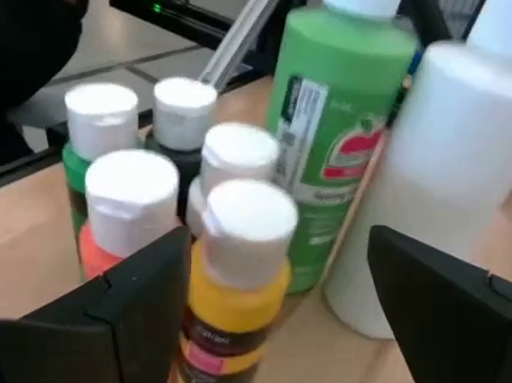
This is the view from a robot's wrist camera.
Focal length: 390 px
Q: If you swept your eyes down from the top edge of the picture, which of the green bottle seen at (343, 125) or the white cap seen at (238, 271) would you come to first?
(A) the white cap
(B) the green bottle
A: B
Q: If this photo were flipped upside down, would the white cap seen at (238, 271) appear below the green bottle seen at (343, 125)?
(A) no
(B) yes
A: A
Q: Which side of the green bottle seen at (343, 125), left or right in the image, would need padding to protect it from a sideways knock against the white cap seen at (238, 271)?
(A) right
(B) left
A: B
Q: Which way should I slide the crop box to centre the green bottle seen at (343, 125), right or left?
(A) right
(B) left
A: A
